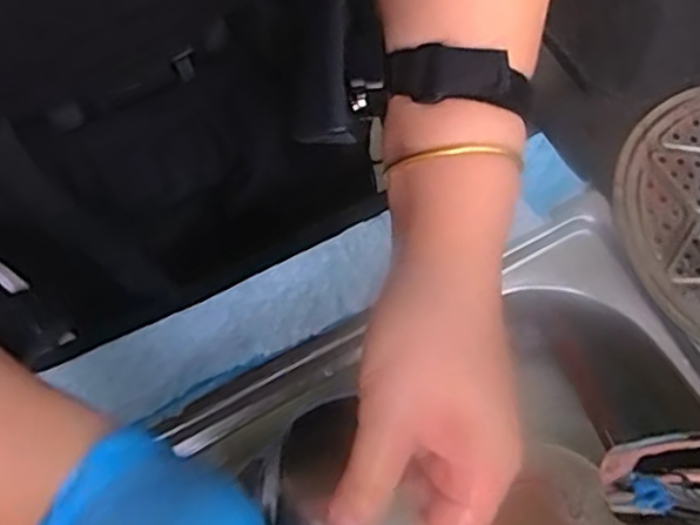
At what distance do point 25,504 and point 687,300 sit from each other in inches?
16.54

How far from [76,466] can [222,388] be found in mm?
206

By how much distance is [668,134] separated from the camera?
1.886ft

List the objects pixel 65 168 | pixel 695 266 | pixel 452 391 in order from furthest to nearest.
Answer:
1. pixel 695 266
2. pixel 65 168
3. pixel 452 391

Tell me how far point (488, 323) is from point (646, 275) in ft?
0.88

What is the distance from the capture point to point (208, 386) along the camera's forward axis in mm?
535

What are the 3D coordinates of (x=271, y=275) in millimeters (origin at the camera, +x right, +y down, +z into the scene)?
(-54, 7, 569)

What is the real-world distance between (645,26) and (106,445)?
0.56 meters

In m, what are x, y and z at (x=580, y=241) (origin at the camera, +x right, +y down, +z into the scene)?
(0.174, -0.017, 0.550)

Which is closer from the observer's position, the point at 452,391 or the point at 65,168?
the point at 452,391

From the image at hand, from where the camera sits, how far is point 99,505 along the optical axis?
12.64 inches

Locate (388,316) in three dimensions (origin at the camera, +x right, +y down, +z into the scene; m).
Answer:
(0.017, 0.021, 0.320)

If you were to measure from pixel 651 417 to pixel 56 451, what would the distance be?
0.42 metres

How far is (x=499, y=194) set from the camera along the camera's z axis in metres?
0.33

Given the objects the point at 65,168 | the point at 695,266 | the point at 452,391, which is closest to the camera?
the point at 452,391

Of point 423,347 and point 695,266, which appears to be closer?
point 423,347

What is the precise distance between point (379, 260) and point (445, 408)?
25.9cm

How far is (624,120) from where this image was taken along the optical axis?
1.938 ft

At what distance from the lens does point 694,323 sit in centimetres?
51.2

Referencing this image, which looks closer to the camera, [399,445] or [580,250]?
[399,445]

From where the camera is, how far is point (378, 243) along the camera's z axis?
0.57 meters

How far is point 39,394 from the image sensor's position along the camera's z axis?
1.111ft

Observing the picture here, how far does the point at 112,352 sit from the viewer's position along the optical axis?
0.56 metres
